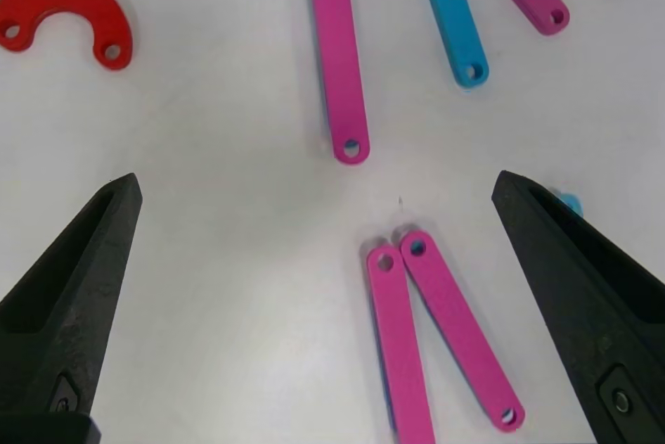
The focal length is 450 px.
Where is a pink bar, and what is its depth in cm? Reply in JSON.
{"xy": [448, 308], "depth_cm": 25.0}
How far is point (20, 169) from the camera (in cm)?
23.7
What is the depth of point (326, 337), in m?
0.254
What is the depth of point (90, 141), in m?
0.241
